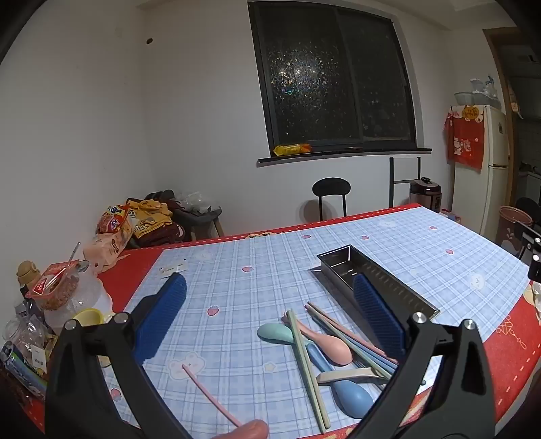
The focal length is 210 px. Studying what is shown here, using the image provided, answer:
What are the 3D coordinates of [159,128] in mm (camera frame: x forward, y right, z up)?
(1210, -776, 616)

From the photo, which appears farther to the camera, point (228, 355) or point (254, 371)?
point (228, 355)

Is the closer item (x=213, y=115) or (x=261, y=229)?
(x=213, y=115)

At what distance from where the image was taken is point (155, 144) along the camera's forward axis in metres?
1.238

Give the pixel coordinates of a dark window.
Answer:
(334,80)

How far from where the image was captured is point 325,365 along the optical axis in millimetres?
238

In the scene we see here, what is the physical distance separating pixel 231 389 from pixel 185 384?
0.074 metres

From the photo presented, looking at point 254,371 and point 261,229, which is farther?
point 261,229

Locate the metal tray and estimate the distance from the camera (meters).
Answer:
(342,263), 0.485 meters

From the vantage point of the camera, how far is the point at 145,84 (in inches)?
42.39

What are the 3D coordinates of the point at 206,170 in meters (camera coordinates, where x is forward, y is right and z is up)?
(1.344, -0.434, 0.318)

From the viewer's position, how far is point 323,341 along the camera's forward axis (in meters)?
0.270

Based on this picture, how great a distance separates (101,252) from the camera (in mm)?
574

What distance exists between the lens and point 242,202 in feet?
4.707

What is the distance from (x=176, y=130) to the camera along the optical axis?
48.62 inches

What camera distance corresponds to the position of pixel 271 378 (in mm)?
235

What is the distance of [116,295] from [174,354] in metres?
0.305

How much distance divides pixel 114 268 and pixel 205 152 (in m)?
0.970

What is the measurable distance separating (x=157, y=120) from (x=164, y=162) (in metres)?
0.313
